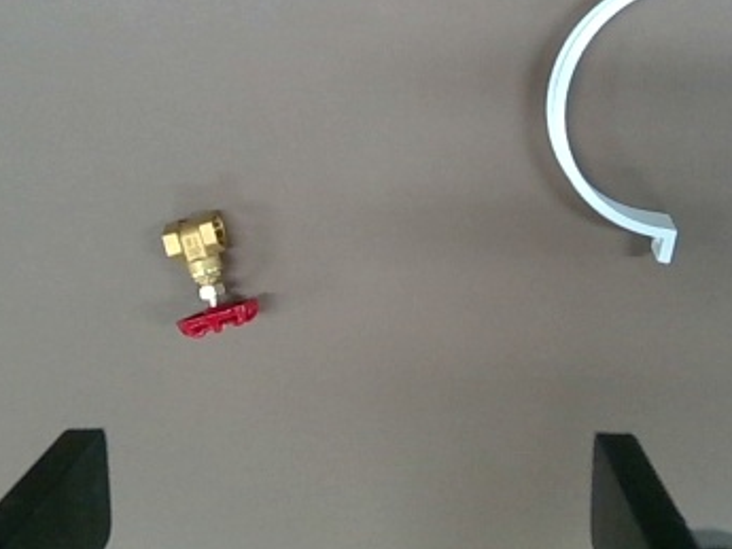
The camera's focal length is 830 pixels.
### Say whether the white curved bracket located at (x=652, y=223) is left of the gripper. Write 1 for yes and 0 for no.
0

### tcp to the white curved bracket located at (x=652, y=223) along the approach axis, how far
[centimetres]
35.7 centimetres.

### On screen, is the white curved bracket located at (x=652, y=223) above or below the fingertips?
Above.

